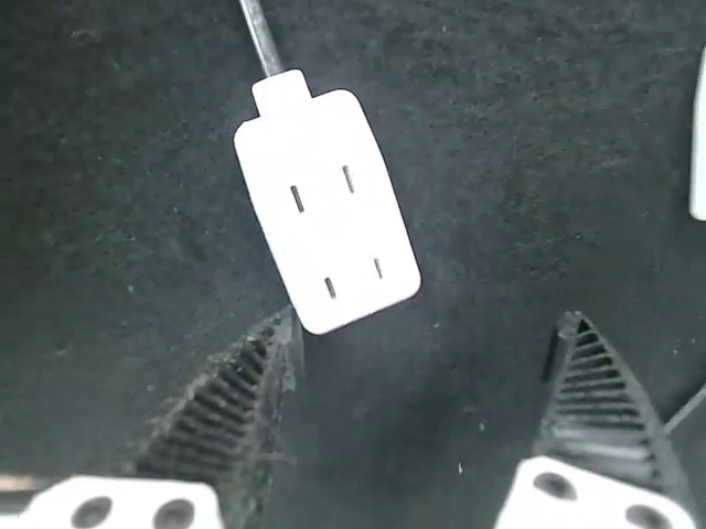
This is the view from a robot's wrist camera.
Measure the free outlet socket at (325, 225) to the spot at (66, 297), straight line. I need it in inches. ~2.6 inches
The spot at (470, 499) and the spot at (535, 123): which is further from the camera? the spot at (470, 499)
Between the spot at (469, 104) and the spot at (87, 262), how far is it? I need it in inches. ~4.0 inches
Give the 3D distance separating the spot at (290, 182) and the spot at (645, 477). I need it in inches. ~3.3 inches
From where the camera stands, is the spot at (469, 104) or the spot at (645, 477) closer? the spot at (645, 477)
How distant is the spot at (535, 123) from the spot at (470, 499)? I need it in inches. ~4.7 inches
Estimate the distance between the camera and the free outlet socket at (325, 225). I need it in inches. ~4.5 inches
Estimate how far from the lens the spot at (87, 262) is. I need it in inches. ~4.8 inches
